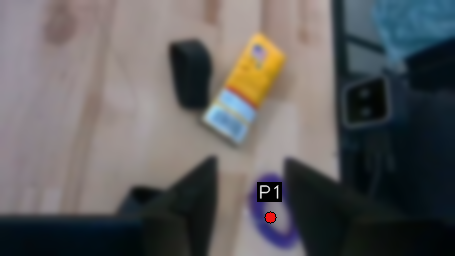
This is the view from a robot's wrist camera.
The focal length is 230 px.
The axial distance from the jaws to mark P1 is 5.6 cm.
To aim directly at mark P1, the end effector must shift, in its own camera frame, down.
